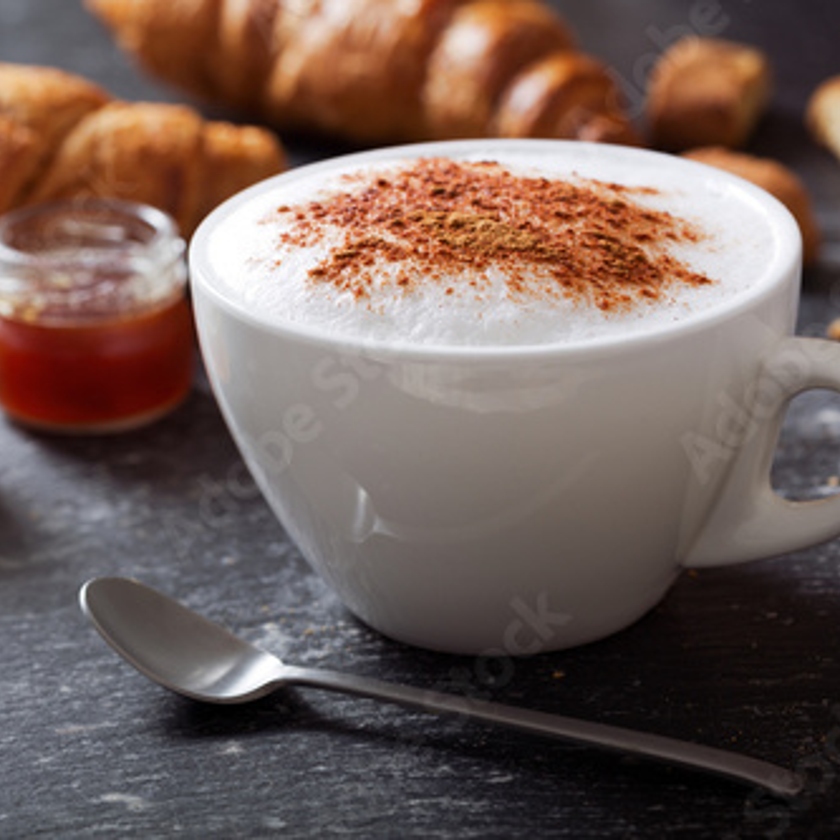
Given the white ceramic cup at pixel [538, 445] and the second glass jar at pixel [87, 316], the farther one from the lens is the second glass jar.
